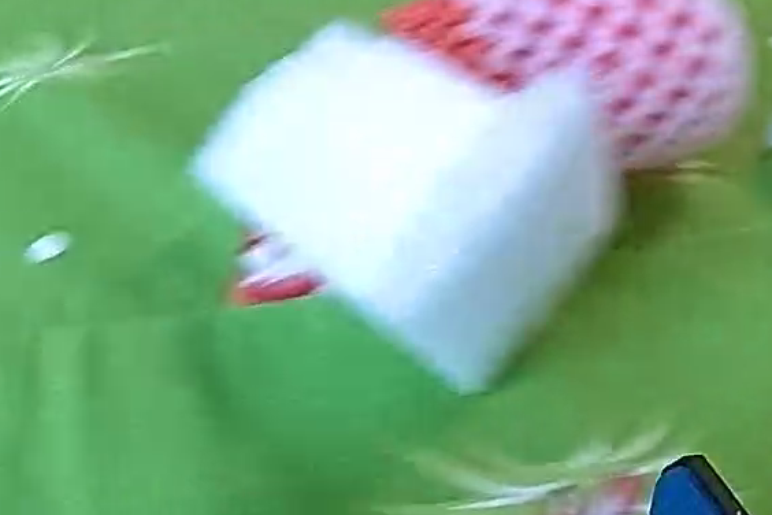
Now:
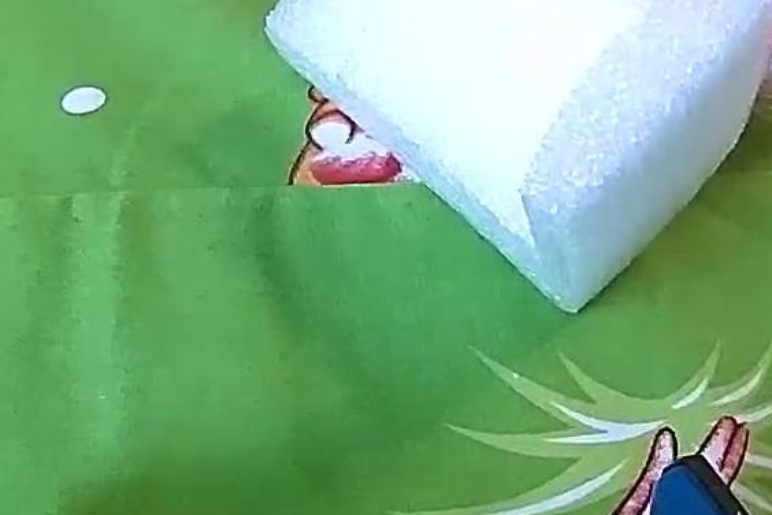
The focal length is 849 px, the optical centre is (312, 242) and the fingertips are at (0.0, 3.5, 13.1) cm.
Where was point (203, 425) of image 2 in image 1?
out of view
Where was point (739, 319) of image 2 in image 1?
[635, 380]
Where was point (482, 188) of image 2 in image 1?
[370, 296]
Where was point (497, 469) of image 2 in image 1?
out of view
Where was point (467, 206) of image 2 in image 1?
[365, 312]
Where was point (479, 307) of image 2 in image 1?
[388, 398]
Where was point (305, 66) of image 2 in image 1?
[228, 200]
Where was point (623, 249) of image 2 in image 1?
[511, 334]
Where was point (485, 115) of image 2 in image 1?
[365, 234]
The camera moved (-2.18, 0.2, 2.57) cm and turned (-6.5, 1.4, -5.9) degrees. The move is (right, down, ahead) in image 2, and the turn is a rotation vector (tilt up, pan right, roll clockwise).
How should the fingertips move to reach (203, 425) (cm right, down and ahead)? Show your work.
Same point in image 1: out of view, so can't triangulate
Depth by eye ≈ 14.0 cm
Right of the camera = (x - centre x) * depth / focal length = (203 - 312) * 14.0 / 849 = -1.8 cm
Down from the camera = (y - centre y) * depth / focal length = (425 - 242) * 14.0 / 849 = 3.0 cm
Offset = (right, down, depth) - fingertips = (-1.8, 3.0, 14.0) - (0.0, 3.5, 13.1) = (-1.8, -0.5, 0.9) cm
Between the fingers? maybe
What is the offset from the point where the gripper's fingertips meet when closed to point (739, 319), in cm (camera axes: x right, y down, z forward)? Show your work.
Same point in image 1: (635, 380)
Lens distortion: too large to triangulate
Depth by eye ≈ 15.7 cm
Right of the camera ≈ 8.7 cm
Down from the camera ≈ 1.6 cm
Offset = (right, down, depth) - fingertips = (8.7, 1.6, 15.7) - (0.0, 3.5, 13.1) = (8.7, -1.9, 2.6) cm
Between the fingers? no
